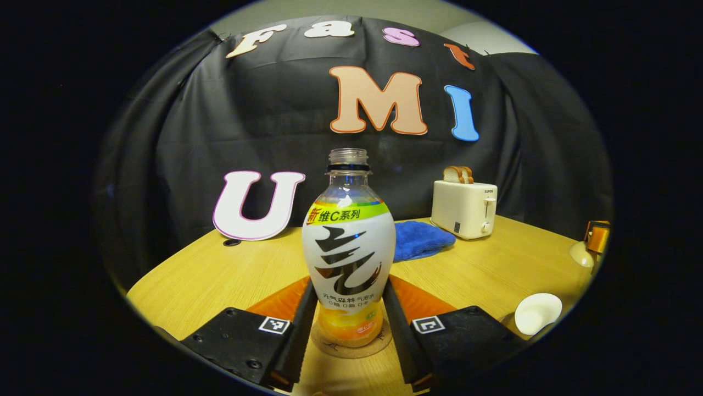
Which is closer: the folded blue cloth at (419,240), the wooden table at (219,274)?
Pretty sure it's the wooden table.
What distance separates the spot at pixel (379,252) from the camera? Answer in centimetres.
It's about 9.7 cm away.
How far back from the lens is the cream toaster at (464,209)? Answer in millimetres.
About 393 mm from the camera.
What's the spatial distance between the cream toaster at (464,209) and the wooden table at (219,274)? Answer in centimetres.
59.1 cm
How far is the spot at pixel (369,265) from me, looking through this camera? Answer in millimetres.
Estimated at 95 mm.
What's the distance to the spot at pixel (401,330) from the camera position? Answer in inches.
Depth: 2.6 in.
